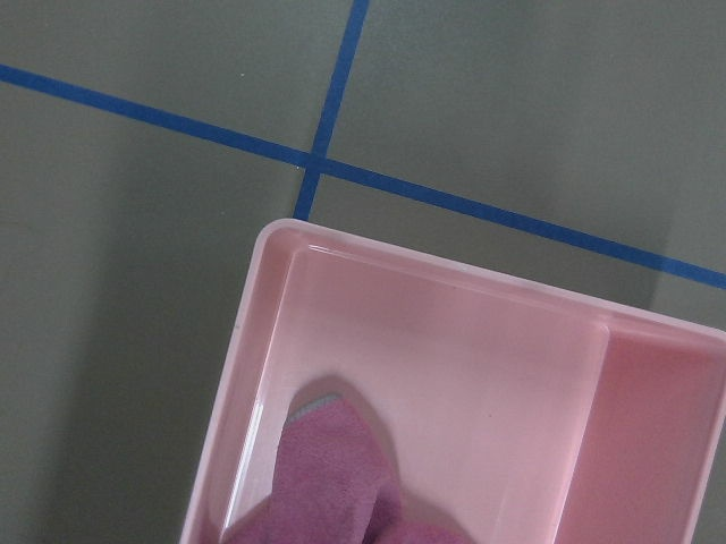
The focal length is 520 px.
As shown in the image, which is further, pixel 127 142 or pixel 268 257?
pixel 127 142

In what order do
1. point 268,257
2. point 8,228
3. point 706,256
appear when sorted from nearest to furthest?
point 268,257
point 8,228
point 706,256

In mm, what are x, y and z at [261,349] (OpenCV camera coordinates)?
(-65, 50, 331)

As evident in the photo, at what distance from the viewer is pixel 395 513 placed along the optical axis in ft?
1.11

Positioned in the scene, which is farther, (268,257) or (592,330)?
(592,330)

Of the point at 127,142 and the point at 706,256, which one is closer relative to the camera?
the point at 127,142

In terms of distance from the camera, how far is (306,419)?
1.054ft

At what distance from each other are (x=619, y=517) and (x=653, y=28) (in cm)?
31.3

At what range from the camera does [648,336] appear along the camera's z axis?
1.041ft

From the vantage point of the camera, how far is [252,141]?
338 mm

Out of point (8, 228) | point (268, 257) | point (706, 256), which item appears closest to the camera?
point (268, 257)

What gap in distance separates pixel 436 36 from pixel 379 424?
0.26 m

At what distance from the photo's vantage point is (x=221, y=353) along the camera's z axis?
343 mm

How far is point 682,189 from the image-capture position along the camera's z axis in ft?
1.16

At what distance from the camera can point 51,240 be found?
0.33 meters

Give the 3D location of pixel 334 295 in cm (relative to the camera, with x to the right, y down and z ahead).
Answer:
(-2.0, 1.6, 34.4)

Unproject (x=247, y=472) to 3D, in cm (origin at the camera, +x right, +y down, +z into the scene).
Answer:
(-7.7, 13.3, 34.6)

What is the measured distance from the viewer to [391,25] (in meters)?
0.34

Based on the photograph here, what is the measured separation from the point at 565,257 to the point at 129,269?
0.940 feet

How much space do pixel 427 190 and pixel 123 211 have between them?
0.645 feet

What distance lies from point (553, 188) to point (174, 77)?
257 millimetres

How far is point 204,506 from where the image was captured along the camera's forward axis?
0.877 ft

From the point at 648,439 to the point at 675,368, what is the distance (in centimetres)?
4.4
